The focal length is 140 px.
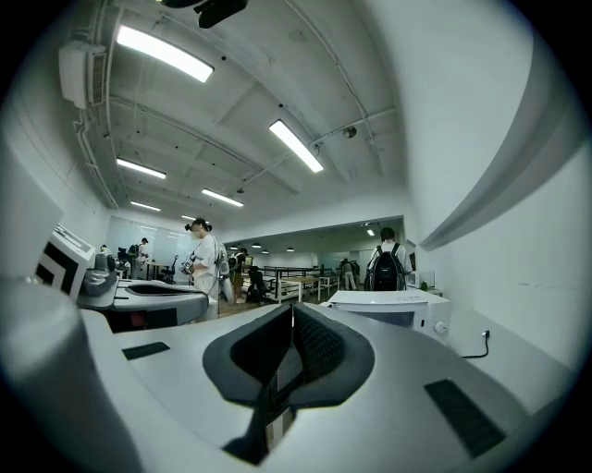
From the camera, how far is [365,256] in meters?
5.081

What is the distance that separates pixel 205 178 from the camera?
3769mm

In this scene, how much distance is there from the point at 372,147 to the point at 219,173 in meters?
3.804

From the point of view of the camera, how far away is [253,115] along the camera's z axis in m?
1.791

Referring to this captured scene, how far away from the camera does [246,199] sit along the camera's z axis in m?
5.026

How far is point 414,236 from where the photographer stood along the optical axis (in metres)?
2.170

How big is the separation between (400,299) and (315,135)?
7.795 feet

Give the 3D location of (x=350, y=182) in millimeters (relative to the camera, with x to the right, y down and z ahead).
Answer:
(1371, -1288, 3184)

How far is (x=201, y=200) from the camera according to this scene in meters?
5.362

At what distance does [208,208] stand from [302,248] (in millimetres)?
4635

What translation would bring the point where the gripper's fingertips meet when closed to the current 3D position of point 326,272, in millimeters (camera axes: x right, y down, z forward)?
(1321, 1480, 5318)

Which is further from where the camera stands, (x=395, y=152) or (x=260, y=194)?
(x=260, y=194)

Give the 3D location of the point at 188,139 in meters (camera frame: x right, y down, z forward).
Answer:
(-2.254, -2.045, 2.206)

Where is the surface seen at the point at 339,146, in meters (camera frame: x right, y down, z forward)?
(0.829, -1.605, 2.226)

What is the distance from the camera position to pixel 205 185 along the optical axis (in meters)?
4.116

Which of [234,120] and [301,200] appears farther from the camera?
[301,200]

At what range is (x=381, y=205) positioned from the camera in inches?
104.72

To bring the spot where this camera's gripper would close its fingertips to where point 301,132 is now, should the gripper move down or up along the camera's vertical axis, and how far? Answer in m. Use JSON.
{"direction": "up", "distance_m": 1.859}

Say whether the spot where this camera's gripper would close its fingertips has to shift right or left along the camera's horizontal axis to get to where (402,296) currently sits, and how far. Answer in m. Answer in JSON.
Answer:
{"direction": "right", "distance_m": 0.455}

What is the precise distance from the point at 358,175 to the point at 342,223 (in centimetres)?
121.8

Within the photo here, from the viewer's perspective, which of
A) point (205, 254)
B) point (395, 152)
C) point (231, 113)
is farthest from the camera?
point (395, 152)

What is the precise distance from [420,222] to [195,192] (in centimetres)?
653.9

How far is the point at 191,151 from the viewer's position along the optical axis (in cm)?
259.4

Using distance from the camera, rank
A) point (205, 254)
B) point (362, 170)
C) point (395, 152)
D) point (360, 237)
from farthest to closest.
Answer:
1. point (360, 237)
2. point (362, 170)
3. point (395, 152)
4. point (205, 254)

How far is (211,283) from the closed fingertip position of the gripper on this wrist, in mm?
1724

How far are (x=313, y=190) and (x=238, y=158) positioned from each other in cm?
212.3

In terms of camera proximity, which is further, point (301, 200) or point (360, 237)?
point (360, 237)
